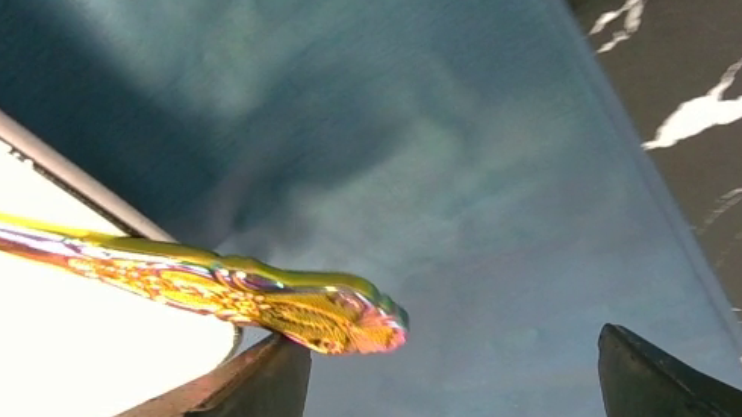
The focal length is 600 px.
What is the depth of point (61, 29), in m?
0.115
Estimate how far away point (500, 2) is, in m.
0.124
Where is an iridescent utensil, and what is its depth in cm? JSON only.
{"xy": [333, 313], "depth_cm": 11.8}
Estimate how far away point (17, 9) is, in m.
0.112
